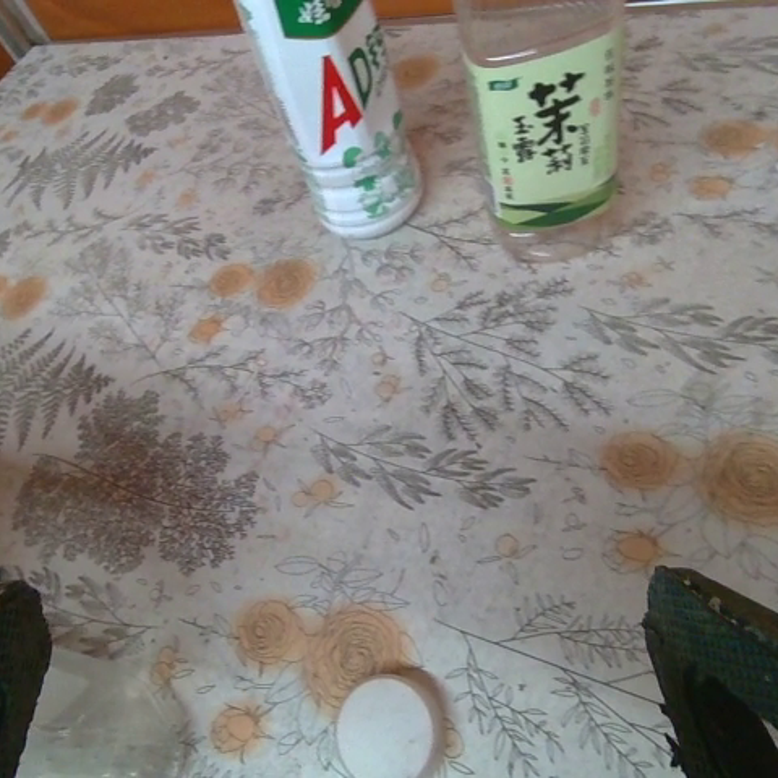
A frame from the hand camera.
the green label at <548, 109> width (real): 6 cm
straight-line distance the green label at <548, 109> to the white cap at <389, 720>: 24 cm
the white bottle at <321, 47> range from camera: 28 cm
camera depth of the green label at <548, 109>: 25 cm
